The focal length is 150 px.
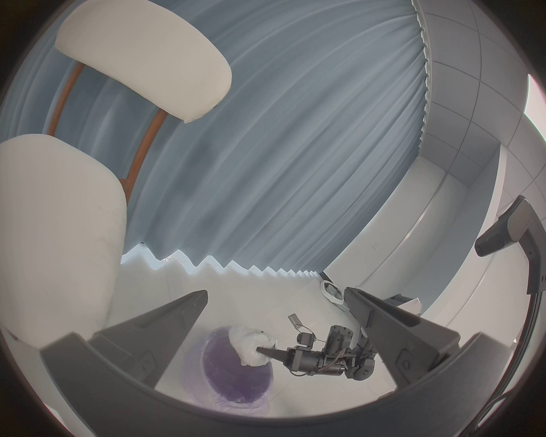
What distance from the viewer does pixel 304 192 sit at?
0.899m

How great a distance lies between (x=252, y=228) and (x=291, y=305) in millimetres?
780

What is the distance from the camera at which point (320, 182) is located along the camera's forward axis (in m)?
0.893

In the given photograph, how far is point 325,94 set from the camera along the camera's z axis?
52.4 centimetres

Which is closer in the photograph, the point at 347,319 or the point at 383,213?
the point at 347,319

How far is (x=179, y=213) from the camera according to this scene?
0.535 m

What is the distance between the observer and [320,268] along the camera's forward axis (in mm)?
2198

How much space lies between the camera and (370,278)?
1.904 meters

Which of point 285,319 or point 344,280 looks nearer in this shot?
point 285,319

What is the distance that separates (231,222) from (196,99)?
0.529 metres

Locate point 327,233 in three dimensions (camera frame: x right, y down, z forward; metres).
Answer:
(0.552, 0.135, 1.439)

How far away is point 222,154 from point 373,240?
2413 millimetres

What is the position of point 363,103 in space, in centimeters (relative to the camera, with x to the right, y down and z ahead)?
(53.1, -68.0, 64.0)

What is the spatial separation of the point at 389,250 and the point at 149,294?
2668 millimetres

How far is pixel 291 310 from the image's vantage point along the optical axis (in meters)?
1.065

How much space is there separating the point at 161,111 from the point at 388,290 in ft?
9.069

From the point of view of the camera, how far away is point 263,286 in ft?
3.613

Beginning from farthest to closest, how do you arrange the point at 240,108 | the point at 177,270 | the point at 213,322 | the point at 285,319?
the point at 285,319, the point at 177,270, the point at 213,322, the point at 240,108

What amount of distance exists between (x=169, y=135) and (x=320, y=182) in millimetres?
821

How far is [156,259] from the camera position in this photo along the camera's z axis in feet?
2.072

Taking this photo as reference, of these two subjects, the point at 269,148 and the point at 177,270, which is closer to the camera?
the point at 269,148

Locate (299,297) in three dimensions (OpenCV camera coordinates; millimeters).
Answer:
(263, 759, 1325)

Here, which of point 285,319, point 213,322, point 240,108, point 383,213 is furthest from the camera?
point 383,213
